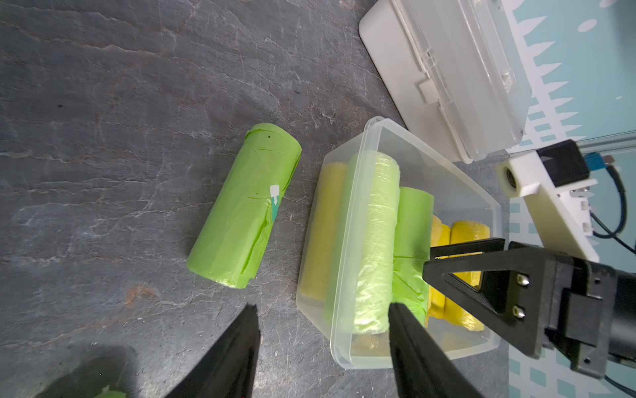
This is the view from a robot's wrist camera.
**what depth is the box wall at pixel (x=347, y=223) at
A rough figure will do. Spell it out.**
seven inches

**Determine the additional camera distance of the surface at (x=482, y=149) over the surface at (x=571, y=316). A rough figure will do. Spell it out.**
seven inches

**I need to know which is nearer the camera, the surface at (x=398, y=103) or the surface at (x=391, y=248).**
the surface at (x=391, y=248)

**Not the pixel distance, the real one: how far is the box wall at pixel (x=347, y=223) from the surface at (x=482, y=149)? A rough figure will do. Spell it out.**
eleven inches

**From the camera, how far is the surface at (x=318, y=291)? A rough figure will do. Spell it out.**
eight inches

